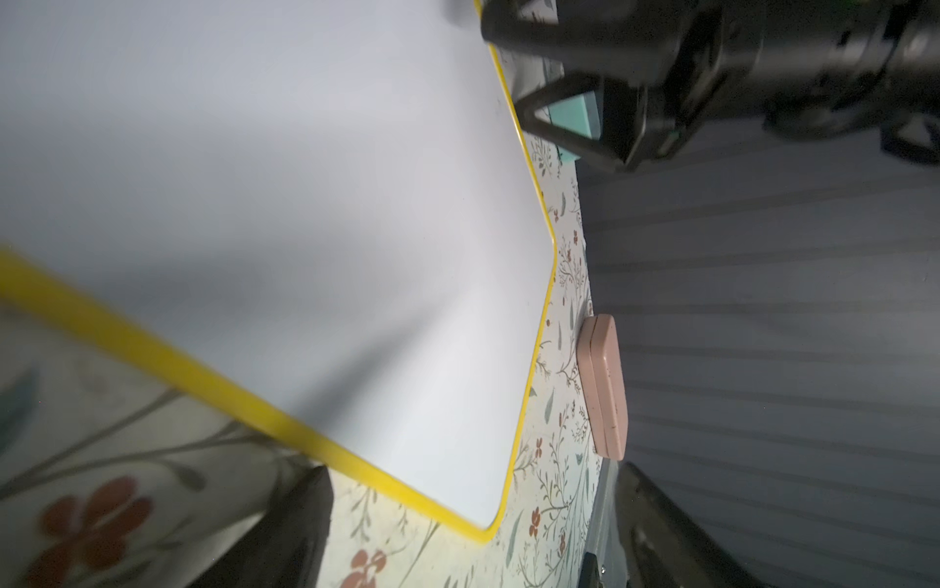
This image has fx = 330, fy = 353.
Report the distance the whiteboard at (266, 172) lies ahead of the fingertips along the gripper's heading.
1.0 inches
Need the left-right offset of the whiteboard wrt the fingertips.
left 2.0 inches
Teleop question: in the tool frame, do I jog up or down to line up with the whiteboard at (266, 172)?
up
